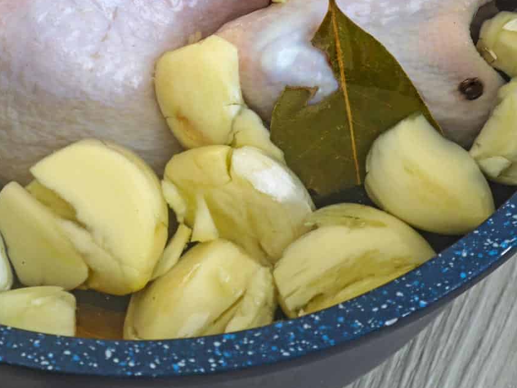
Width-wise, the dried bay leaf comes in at 4.1 centimeters.
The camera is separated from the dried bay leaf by 47.7 centimeters.
